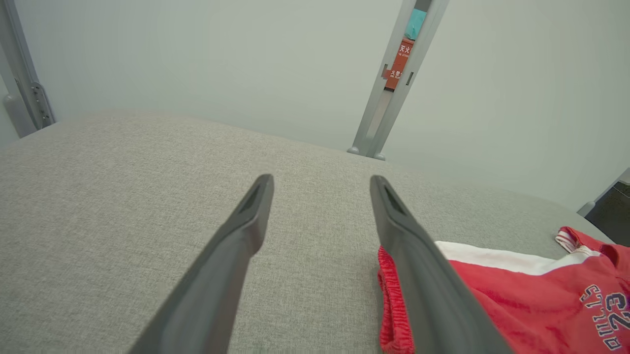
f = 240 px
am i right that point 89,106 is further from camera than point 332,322 yes
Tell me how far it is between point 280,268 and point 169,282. 9.4 centimeters
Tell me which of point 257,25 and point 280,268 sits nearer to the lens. point 280,268
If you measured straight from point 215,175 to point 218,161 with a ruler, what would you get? 3.6 centimeters
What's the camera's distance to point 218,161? 33.8 centimeters
